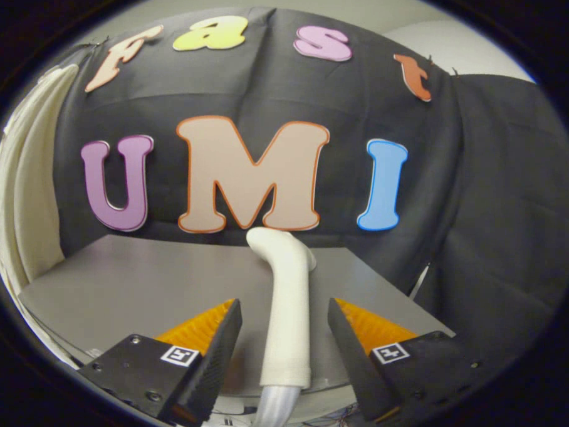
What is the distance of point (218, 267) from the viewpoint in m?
0.29

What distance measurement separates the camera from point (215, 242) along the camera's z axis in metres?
0.51

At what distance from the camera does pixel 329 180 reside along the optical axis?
20.46 inches

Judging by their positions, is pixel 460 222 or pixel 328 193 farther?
pixel 460 222

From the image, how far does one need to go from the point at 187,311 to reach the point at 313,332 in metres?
0.13

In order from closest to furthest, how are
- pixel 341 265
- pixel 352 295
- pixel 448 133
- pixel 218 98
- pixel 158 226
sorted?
1. pixel 352 295
2. pixel 341 265
3. pixel 218 98
4. pixel 158 226
5. pixel 448 133

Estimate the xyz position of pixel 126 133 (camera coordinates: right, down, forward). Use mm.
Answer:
(-402, -237, 368)

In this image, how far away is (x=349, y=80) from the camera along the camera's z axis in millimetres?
461

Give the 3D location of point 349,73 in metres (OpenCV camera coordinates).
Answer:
(0.193, -0.492, 0.456)

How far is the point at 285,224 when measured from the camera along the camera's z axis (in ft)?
1.74

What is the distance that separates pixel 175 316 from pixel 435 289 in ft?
3.35

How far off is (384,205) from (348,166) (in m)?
0.18

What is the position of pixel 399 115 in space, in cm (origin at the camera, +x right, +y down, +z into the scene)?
(36.8, -37.1, 51.6)

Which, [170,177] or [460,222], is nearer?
[170,177]

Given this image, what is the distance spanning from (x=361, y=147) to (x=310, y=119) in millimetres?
166

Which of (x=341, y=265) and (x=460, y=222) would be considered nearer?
(x=341, y=265)

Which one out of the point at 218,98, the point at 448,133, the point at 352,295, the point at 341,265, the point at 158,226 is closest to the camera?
the point at 352,295

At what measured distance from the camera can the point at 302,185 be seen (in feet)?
1.67

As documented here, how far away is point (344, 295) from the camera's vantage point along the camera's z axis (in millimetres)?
232

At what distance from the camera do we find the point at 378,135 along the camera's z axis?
20.22 inches

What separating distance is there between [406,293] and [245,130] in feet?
3.22

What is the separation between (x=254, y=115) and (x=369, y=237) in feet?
1.68

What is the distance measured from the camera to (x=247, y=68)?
0.40m
